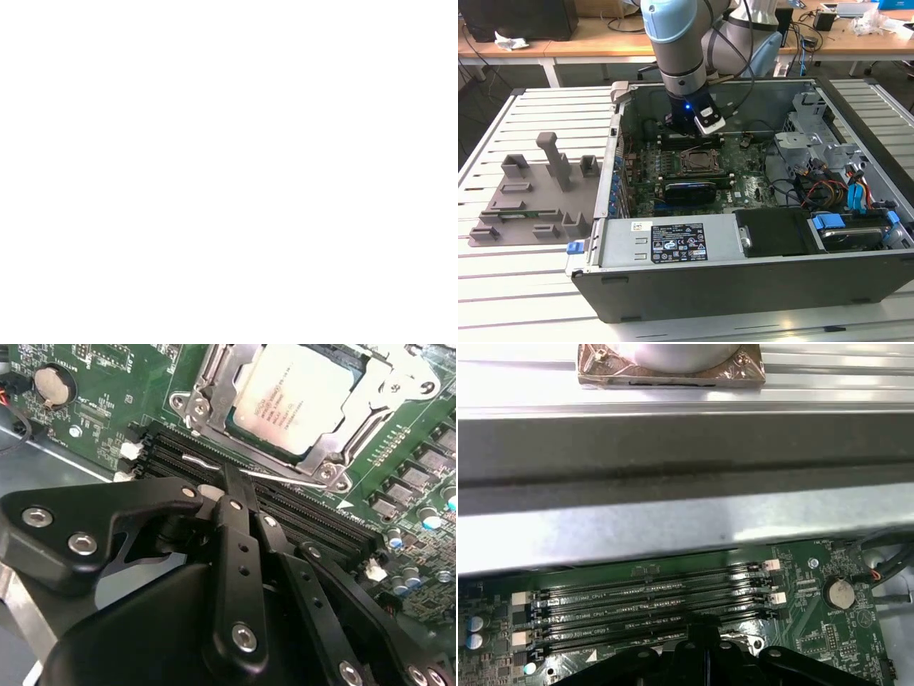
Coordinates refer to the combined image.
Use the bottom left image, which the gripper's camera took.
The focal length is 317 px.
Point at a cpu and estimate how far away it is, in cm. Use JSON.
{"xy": [297, 393], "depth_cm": 13.6}
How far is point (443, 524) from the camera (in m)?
0.162
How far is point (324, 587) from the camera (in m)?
0.110
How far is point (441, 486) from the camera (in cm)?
15.2
